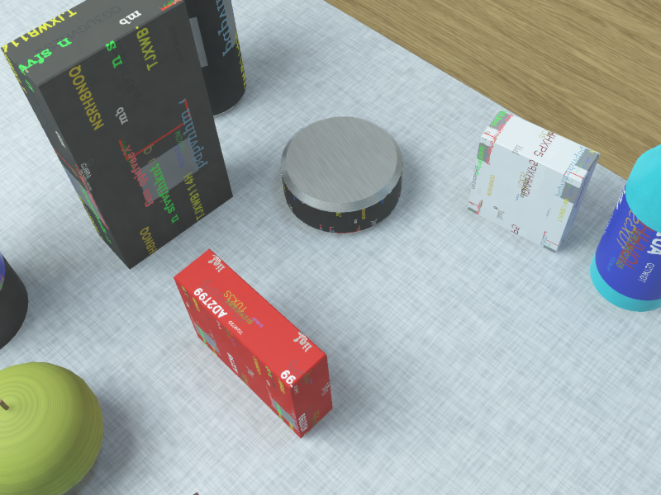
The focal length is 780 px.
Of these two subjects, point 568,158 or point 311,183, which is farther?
point 311,183

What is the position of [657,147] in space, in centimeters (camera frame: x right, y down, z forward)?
(18.1, -5.6, 43.1)

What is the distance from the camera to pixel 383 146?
0.541 meters

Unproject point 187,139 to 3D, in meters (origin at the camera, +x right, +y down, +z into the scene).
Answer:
(-0.090, -0.069, 0.491)

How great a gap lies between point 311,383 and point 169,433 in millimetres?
109

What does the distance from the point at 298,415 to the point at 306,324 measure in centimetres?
8.4

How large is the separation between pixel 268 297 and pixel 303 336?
10.8 cm

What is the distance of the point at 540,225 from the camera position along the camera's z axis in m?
0.515

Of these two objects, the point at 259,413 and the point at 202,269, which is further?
the point at 259,413

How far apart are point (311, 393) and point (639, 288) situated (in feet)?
0.705

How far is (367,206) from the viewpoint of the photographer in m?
0.519

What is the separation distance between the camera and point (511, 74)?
166.9 cm

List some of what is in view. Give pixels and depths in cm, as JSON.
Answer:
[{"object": "box", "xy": [530, 180], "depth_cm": 48.8}, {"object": "can", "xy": [342, 174], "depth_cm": 52.9}]

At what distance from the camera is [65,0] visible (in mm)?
695

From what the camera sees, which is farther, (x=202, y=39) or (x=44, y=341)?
(x=202, y=39)

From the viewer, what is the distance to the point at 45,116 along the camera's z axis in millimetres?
424

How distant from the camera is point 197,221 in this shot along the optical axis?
0.555 meters

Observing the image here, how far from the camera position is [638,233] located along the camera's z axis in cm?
44.5
